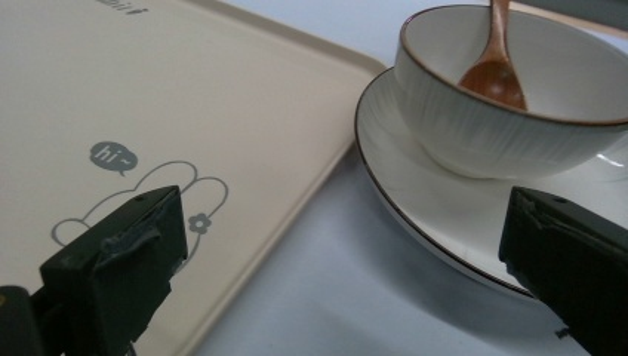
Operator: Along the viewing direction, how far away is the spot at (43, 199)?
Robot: roughly 16.7 cm
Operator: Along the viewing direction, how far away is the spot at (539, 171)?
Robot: roughly 14.4 cm
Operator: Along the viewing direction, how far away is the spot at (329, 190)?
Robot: roughly 18.7 cm
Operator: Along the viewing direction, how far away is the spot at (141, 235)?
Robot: roughly 6.8 cm
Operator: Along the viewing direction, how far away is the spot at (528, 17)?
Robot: roughly 19.1 cm
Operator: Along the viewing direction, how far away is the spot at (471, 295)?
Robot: roughly 15.4 cm
